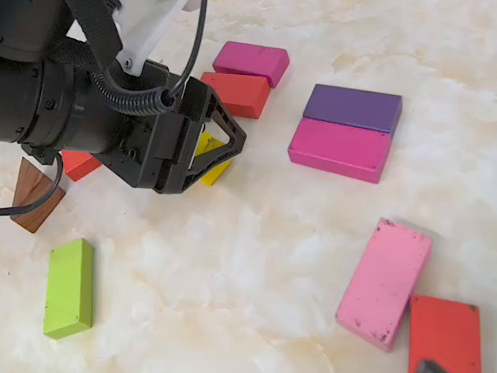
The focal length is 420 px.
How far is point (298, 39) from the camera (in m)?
0.371
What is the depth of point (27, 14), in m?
0.158
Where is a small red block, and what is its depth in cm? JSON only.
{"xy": [243, 91], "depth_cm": 33.9}
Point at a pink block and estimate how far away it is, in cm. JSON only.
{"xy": [394, 258], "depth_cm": 23.1}
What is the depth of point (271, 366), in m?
0.238
